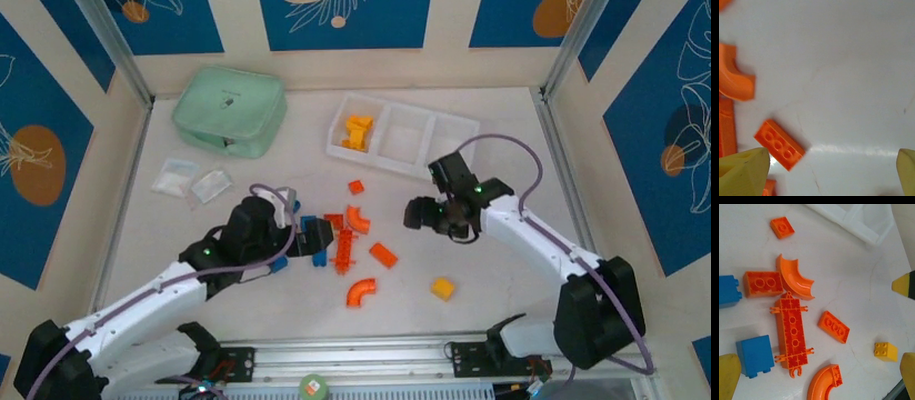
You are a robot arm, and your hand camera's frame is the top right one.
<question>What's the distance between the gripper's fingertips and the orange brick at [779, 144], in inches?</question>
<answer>About 4.9 in straight-line.</answer>
